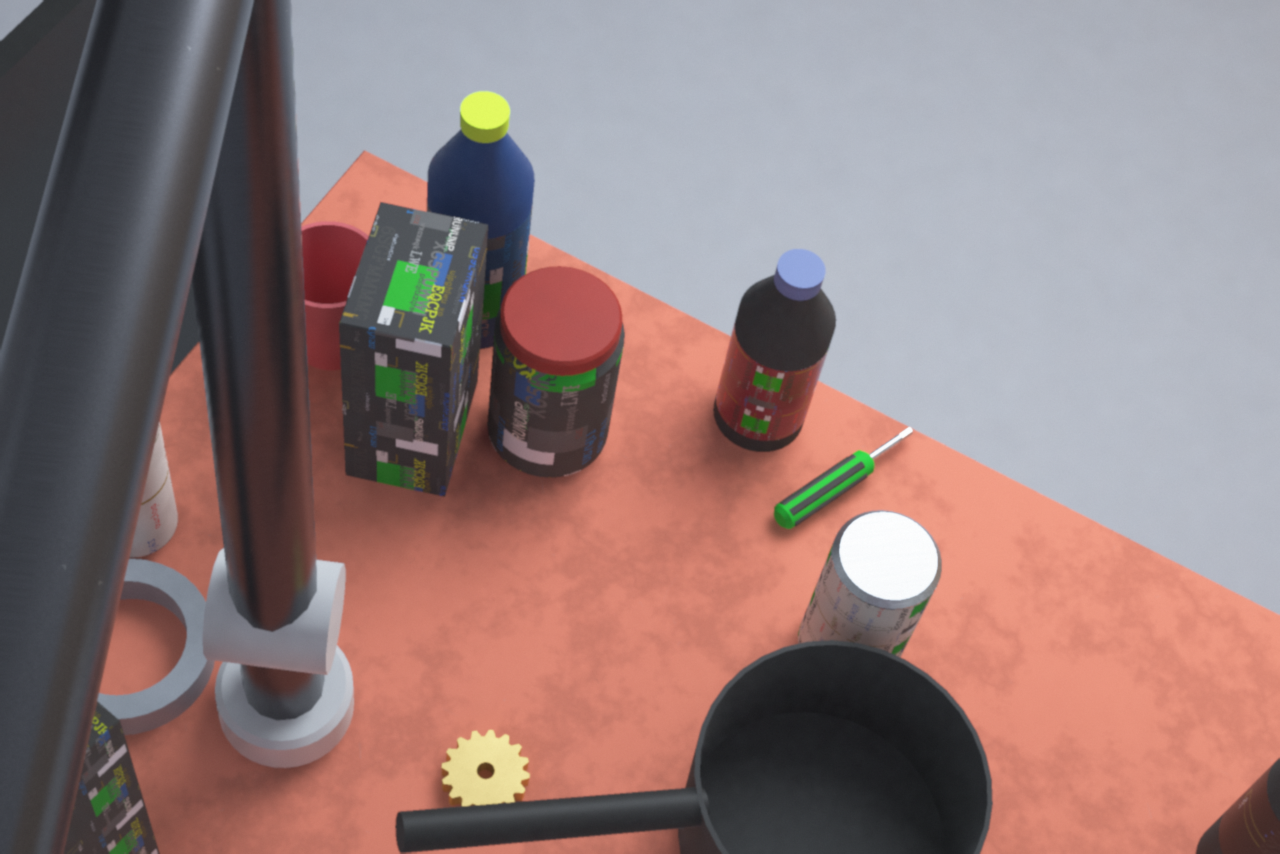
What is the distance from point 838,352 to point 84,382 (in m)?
1.70

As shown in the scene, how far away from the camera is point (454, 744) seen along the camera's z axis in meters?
1.16

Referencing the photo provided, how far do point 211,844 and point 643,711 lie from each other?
27.0 cm

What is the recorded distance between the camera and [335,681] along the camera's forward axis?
1.14 meters

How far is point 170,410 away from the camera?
1.27 metres

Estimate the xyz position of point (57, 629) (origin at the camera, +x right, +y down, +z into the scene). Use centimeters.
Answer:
(-14.9, 5.2, 49.0)

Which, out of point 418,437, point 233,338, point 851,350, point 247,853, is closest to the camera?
point 233,338

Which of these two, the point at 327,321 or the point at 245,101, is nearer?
the point at 245,101

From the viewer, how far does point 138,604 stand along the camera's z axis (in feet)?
3.90

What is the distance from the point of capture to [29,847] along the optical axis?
0.47 metres

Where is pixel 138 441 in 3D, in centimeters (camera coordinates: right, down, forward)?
(-13.8, 0.4, 52.7)

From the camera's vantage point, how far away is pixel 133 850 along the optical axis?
1.03 m

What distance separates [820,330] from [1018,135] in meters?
1.27

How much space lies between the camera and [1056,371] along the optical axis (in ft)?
7.20

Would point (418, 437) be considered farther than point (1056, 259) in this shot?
No

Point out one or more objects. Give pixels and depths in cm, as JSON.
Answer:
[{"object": "can", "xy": [874, 583], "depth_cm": 111.4}, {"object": "bottle", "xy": [775, 355], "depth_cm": 120.3}]

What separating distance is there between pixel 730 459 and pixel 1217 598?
1.105ft

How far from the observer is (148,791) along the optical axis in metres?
1.13
